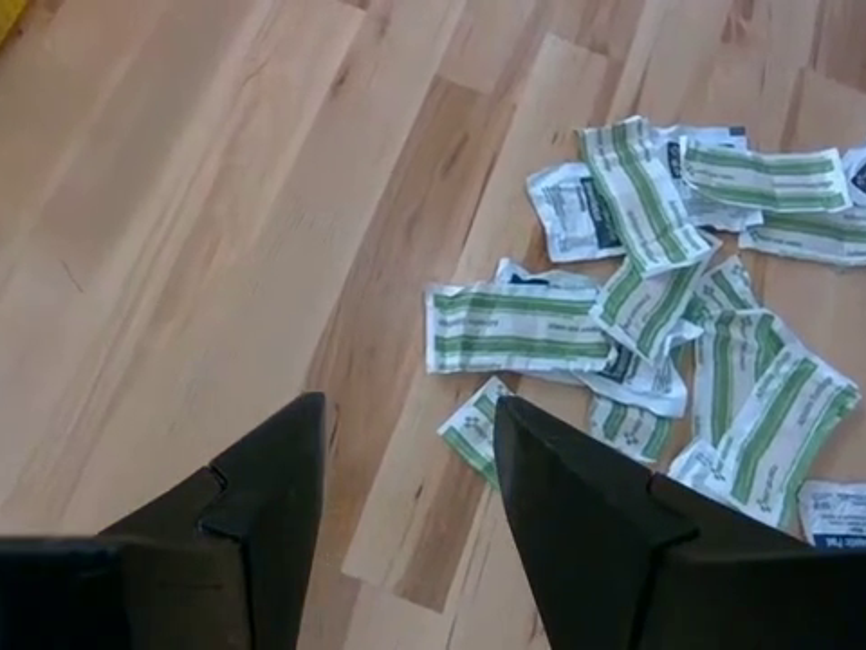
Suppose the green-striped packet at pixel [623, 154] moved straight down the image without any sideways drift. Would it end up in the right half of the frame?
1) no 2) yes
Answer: 2)
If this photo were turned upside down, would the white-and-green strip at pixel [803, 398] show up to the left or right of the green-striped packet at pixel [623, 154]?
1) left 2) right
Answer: 1)
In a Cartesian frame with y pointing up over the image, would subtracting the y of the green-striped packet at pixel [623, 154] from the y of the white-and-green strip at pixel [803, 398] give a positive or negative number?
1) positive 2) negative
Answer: 2)
